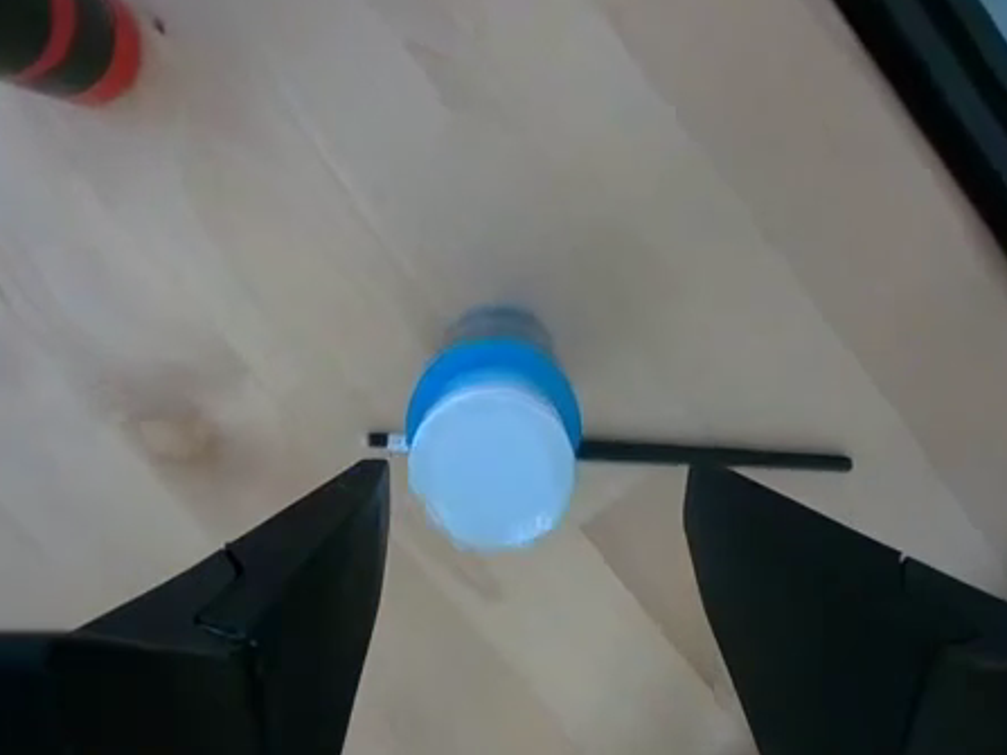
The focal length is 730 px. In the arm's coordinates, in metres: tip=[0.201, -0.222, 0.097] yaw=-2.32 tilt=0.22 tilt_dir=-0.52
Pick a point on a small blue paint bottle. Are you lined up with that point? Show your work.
Small blue paint bottle: at (496, 431)
Spot straight below the gripper: (534, 480)
Offset right in the picture ≈ -0.006 m
Offset up in the picture ≈ 0.008 m
Picture right, in the arm's axes = (cos(yaw), sin(yaw)) = (cos(-2.32), sin(-2.32)) = (-0.681, -0.732)
Picture up, in the arm's axes = (-sin(yaw), cos(yaw)) = (0.732, -0.681)
Move = offset right × picture right + offset up × picture up = -0.006 × (-0.681, -0.732) + 0.008 × (0.732, -0.681) = (0.010, -0.001) m
Target = tip + move = (0.201, -0.222) + (0.010, -0.001) = (0.211, -0.223) m
Distance to move = √(0.010² + (-0.001)²) = 0.010 m
Lined up (within 0.02 m)? 0.010 < 0.02, so yes
